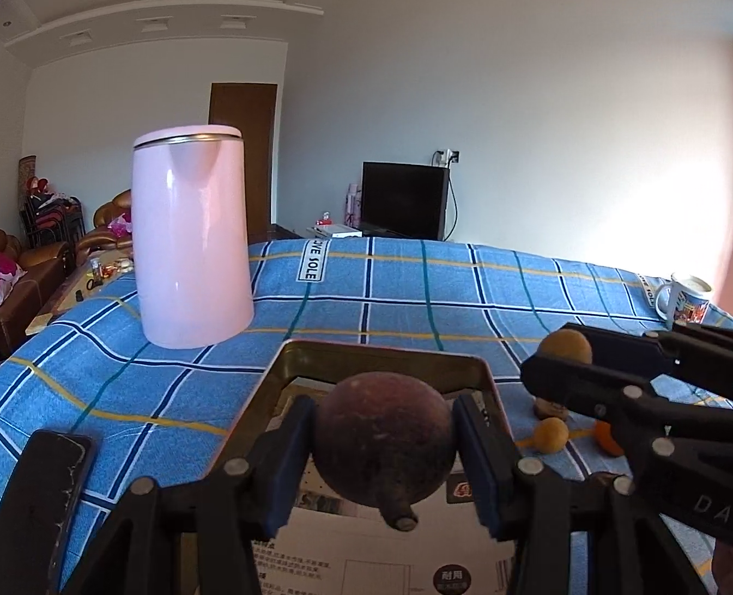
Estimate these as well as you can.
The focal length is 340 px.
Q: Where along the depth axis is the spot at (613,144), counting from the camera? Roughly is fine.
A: 38 inches, roughly.
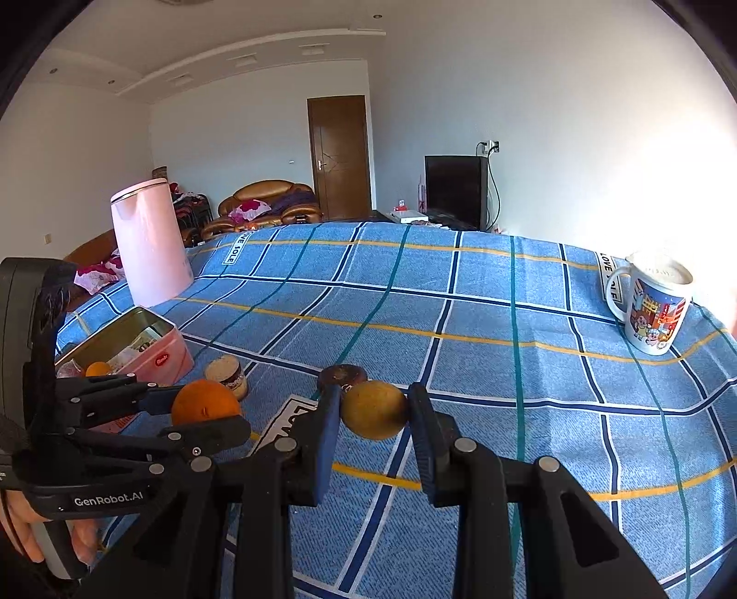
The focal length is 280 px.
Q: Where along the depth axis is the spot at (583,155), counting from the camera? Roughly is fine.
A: 31 inches, roughly.
